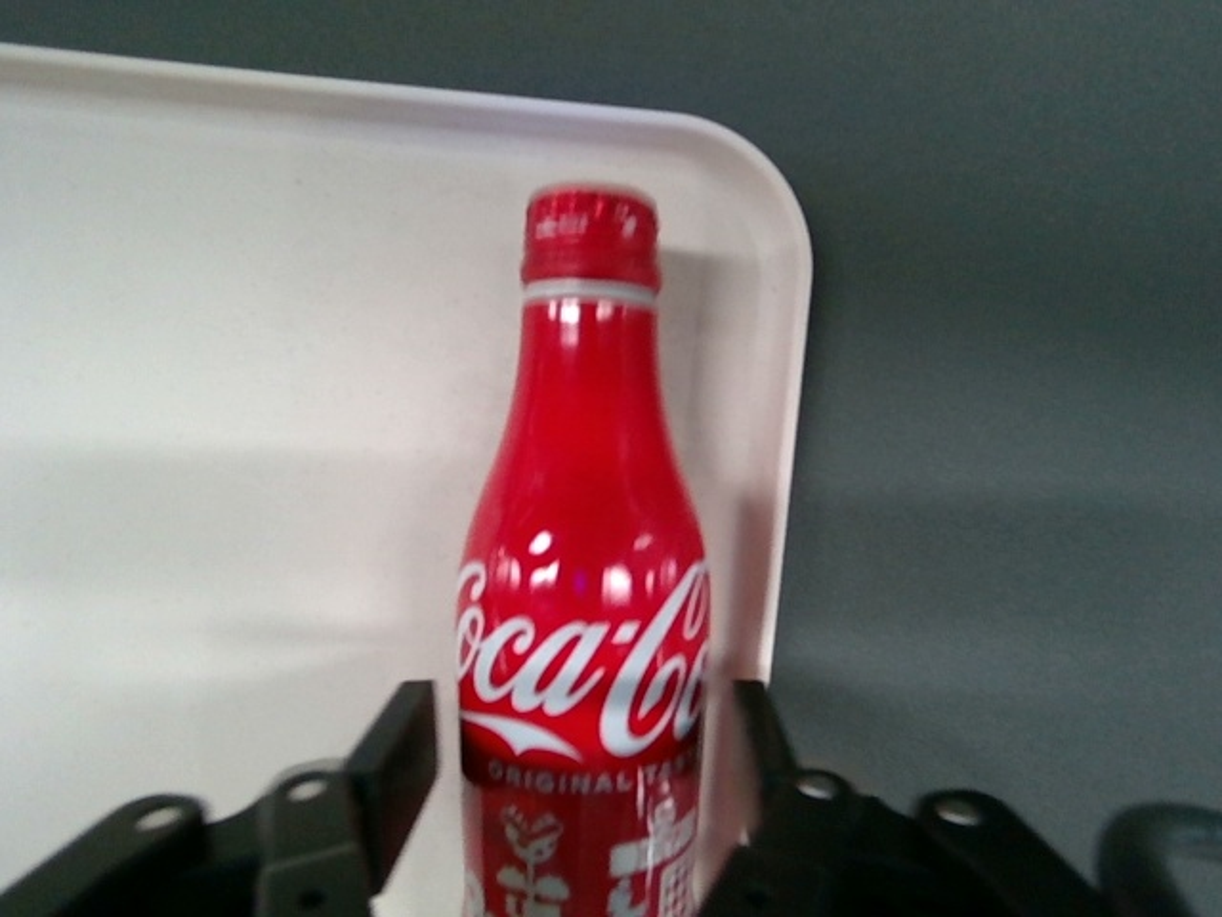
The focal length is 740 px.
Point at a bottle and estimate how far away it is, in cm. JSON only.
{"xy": [583, 581], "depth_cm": 12.9}
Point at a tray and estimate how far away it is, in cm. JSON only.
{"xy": [260, 266], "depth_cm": 18.0}
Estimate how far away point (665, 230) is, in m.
0.184
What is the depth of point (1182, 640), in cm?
19.4
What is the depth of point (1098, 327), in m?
0.190
